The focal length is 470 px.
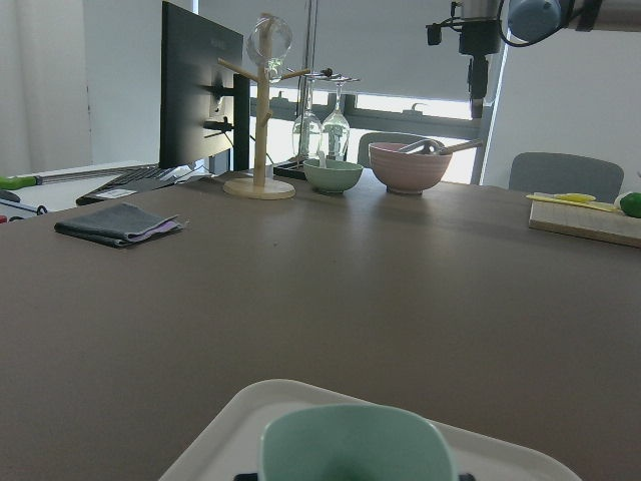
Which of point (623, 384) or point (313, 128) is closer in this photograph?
point (623, 384)

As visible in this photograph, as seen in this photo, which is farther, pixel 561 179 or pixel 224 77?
pixel 561 179

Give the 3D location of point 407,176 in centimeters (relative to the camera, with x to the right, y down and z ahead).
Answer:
(18.9, -14.6, 102.6)

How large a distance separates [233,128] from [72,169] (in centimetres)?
62.3

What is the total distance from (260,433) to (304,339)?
129 millimetres

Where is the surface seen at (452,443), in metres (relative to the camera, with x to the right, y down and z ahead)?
(0.083, 0.127, 0.294)

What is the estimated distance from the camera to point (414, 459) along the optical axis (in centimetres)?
17.2

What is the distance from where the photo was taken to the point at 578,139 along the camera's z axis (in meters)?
2.07

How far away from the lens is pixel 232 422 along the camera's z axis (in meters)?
0.30

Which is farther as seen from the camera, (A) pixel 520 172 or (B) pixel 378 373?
(A) pixel 520 172

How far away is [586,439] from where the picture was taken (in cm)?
32.1

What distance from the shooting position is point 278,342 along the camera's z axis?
408 millimetres

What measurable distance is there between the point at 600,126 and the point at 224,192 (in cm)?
182.7

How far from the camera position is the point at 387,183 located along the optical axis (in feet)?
3.52

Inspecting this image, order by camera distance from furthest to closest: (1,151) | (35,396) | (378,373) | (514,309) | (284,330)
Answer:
(1,151)
(514,309)
(284,330)
(378,373)
(35,396)

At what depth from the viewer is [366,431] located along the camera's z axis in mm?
183

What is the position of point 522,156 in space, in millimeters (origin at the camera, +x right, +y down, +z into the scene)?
(932, -401, 2159)

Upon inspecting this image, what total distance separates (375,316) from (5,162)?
2.44m

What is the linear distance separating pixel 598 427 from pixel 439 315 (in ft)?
0.59

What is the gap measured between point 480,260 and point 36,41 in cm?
234.7

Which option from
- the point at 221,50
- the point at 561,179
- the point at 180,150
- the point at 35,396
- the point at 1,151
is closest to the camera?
the point at 35,396

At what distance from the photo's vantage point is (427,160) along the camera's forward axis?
39.55 inches

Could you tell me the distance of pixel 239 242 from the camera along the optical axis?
656mm
